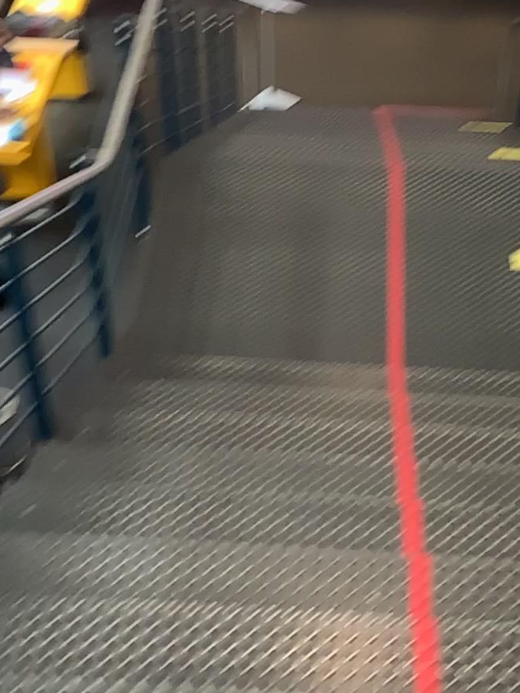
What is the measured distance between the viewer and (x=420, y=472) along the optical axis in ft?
12.7

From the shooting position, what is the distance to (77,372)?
471 cm

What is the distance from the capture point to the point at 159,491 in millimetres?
3679

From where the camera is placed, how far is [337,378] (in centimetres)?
474

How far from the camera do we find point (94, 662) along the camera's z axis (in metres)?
2.72

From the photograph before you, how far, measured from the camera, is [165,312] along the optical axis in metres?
4.99

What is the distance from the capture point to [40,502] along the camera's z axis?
359cm

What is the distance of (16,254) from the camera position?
3.97 metres

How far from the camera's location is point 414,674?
199 cm
